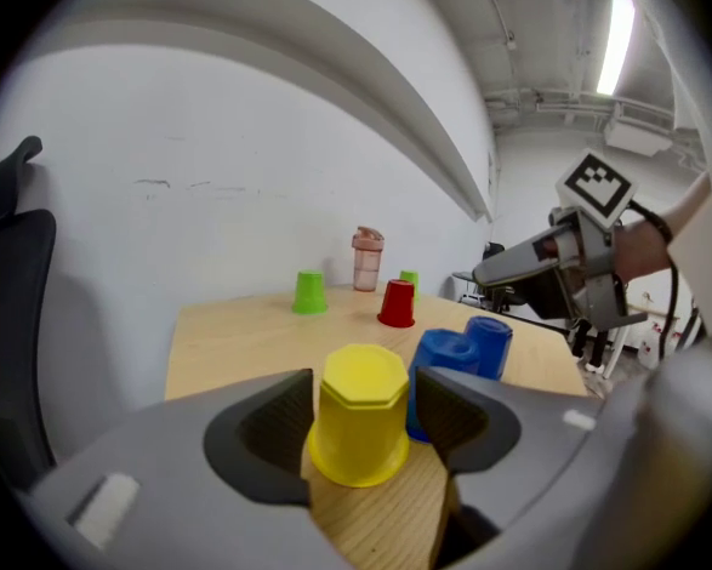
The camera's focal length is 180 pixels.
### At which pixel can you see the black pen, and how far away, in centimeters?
No black pen visible

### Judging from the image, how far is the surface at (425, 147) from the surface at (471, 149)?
56.6 cm

